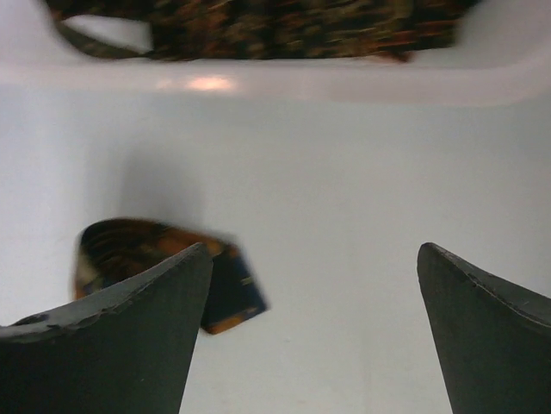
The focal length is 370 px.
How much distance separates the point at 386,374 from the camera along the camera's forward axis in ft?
0.848

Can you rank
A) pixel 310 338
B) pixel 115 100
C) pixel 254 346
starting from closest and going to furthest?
pixel 310 338 < pixel 254 346 < pixel 115 100

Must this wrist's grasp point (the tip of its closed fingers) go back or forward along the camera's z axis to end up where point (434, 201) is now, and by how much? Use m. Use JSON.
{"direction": "forward", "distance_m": 0.083}

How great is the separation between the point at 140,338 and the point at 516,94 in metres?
0.230

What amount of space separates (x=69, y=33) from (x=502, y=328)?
311mm

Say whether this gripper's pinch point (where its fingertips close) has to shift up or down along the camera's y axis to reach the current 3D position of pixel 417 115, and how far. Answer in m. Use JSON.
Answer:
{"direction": "up", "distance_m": 0.077}

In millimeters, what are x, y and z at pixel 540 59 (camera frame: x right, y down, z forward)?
(153, -86, 198)

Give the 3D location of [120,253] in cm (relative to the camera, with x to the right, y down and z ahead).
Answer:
(-11.9, 3.6, 30.1)

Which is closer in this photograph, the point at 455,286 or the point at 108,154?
the point at 455,286

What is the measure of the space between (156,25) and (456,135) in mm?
214

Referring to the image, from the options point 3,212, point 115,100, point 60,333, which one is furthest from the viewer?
point 3,212

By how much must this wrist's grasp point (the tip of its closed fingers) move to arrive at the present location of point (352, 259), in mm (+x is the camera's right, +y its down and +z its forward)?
(40, 19, 111)

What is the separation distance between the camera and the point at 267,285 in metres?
0.292

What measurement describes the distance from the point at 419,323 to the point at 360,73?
0.174 meters

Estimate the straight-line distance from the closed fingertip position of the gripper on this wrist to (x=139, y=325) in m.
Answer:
0.073

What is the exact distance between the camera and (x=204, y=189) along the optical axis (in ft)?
1.005

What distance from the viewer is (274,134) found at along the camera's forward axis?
0.902ft

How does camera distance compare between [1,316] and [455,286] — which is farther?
[1,316]

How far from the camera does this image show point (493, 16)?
0.675 feet

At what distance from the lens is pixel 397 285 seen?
9.76 inches

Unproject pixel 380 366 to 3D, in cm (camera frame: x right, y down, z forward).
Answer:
(7.6, 11.4, 25.9)

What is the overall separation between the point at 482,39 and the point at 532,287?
15.4cm

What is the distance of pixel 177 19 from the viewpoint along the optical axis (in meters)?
0.252

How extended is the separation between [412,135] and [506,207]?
0.239ft

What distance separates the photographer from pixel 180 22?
25.3 cm

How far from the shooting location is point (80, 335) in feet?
0.239

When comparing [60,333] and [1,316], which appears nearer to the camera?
[60,333]
